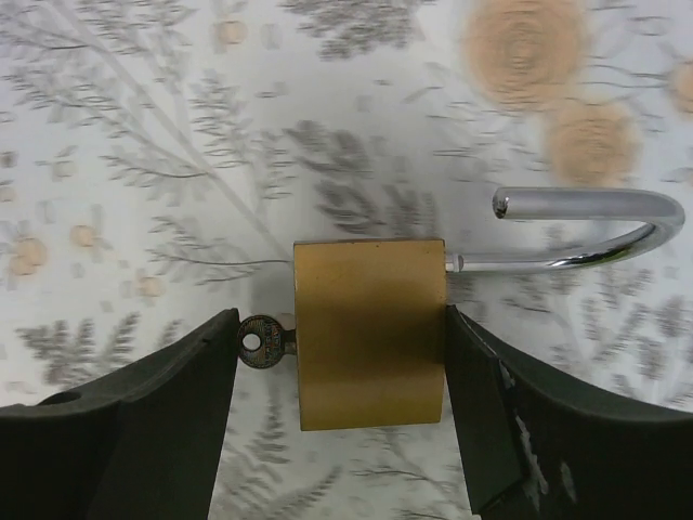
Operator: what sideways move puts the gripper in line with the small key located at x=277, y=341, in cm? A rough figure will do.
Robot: left: 2 cm
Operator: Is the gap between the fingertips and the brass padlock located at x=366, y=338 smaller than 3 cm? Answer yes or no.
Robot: yes
